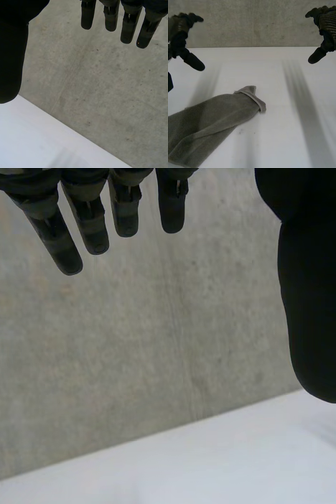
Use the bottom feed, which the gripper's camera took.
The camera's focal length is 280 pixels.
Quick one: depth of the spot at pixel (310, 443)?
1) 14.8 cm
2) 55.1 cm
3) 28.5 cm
2)
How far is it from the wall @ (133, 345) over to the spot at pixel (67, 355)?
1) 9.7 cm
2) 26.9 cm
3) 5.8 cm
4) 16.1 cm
4)
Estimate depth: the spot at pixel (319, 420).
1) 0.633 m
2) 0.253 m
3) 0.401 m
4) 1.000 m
1)
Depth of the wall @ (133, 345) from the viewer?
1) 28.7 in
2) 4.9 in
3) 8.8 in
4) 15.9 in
1)
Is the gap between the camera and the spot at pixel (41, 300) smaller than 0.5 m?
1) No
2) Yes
1)
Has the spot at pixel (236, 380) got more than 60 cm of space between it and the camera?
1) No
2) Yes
2)
